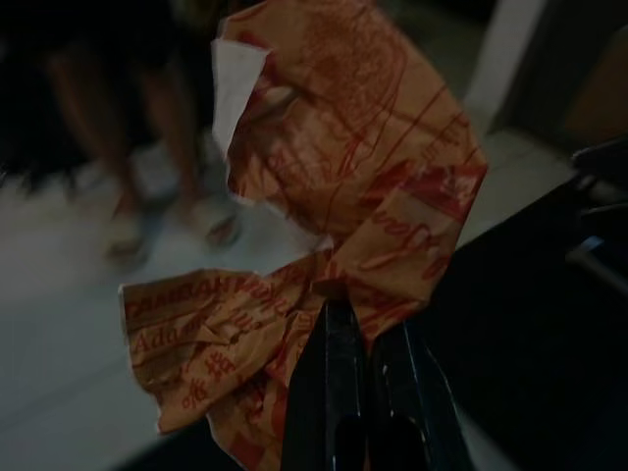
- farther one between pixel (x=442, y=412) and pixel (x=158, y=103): Pixel (x=158, y=103)
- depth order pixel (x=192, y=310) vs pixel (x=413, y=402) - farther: Pixel (x=192, y=310)
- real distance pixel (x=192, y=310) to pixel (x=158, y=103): 893 mm
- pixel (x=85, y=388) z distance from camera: 798 mm
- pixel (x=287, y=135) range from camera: 106 mm
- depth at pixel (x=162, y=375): 118 mm
